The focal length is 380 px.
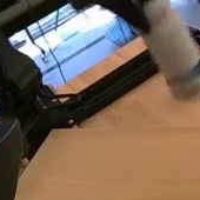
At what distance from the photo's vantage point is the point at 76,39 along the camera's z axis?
3368 millimetres

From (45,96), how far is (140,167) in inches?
16.10

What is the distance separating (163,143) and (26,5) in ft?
2.658

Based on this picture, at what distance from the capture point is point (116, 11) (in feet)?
1.487

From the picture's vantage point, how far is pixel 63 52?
3277 mm

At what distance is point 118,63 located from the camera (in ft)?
2.838

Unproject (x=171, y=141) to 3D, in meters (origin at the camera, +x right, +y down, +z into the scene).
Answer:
(0.069, 0.040, 0.371)

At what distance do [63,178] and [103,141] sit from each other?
5.7 cm

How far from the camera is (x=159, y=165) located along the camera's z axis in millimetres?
353

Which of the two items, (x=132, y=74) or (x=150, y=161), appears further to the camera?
(x=132, y=74)

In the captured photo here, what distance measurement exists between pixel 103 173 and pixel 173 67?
0.694ft

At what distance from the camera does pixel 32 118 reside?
69.6 cm

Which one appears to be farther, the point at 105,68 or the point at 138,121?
the point at 105,68

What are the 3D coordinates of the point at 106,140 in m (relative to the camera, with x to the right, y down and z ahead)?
(0.008, 0.043, 0.414)

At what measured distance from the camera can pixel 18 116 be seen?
2.224ft

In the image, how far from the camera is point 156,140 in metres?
0.382
